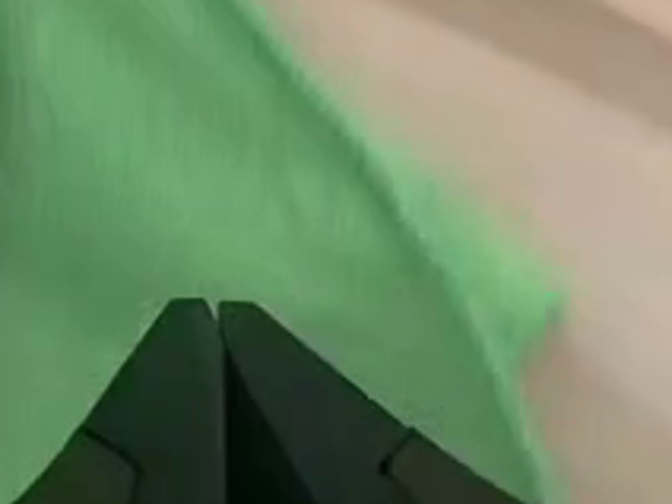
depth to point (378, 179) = 162 millimetres
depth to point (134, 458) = 70 millimetres
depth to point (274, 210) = 166 millimetres
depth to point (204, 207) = 166 millimetres
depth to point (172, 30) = 168 millimetres
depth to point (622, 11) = 164 millimetres
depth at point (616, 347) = 161 millimetres
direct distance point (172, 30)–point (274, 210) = 35 millimetres
